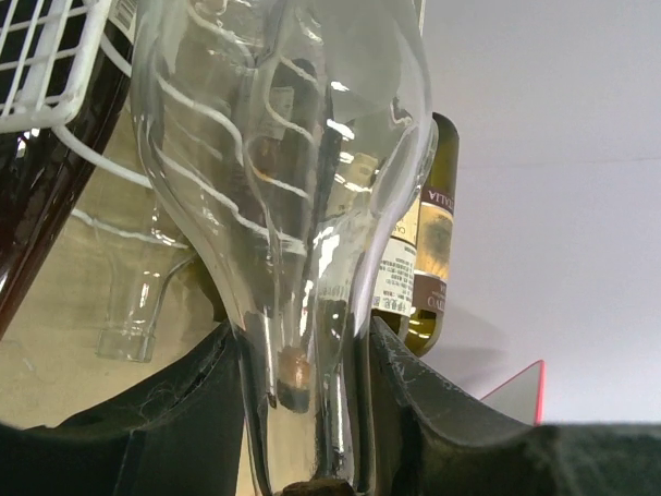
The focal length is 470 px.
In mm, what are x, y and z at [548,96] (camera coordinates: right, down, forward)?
(283, -197, 602)

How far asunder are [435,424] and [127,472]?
41 mm

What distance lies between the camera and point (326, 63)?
11.8 cm

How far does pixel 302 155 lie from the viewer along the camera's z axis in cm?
11.7

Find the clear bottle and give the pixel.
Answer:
(279,146)

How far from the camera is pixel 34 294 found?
10.04 inches

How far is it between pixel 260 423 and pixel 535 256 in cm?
80.4

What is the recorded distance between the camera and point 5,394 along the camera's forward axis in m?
0.24

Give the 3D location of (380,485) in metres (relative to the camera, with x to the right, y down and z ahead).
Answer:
(0.010, 0.046, 0.090)

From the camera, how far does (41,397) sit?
26.0cm

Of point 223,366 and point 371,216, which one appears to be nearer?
point 223,366

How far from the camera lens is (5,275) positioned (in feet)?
0.60

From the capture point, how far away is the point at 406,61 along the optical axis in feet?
0.41

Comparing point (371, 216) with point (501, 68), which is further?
point (501, 68)

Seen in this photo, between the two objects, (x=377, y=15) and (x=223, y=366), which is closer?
(x=223, y=366)

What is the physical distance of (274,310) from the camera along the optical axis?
117 millimetres

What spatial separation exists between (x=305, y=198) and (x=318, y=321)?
31 mm

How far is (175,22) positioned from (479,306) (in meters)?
0.81
